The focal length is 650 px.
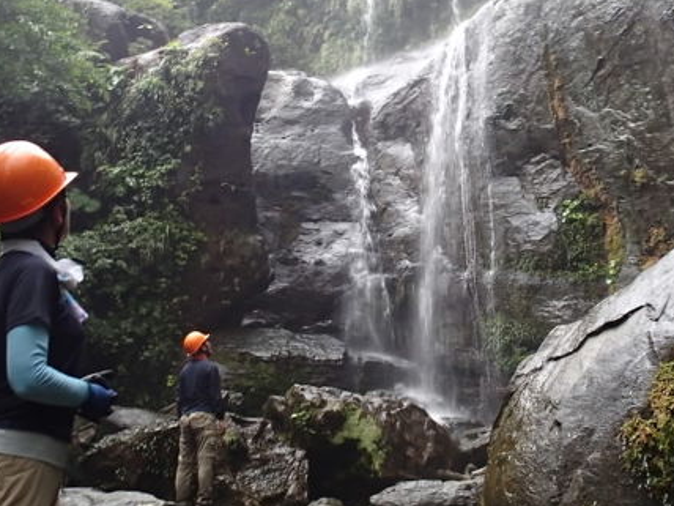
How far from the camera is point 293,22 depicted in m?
21.4

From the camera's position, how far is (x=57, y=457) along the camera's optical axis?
2.38m

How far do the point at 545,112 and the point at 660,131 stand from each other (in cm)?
209

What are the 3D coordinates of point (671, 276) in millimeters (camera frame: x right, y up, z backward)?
(2172, -151, -4176)

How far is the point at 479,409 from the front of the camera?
11464 millimetres

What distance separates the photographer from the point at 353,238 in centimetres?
1424

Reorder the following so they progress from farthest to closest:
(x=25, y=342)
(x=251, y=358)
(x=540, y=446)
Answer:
(x=251, y=358) → (x=540, y=446) → (x=25, y=342)

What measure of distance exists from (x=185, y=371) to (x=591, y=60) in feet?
26.4

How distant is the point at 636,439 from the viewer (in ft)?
11.9

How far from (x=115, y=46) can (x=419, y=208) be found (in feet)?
28.0

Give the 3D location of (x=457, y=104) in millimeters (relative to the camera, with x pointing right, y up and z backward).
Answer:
(2431, 2988, -12938)

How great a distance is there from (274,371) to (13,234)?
9.19 m

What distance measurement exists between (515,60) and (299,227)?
18.8ft

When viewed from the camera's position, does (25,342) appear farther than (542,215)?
No

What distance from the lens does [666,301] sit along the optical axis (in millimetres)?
4032

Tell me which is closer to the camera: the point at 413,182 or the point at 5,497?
the point at 5,497

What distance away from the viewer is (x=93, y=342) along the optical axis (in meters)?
11.1

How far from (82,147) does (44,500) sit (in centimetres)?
1144

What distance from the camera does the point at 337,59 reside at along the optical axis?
20.0m

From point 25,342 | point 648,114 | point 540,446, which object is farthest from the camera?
point 648,114

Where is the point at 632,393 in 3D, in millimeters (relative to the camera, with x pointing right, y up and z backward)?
(1724, -815, -3789)

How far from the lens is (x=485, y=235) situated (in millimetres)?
11645
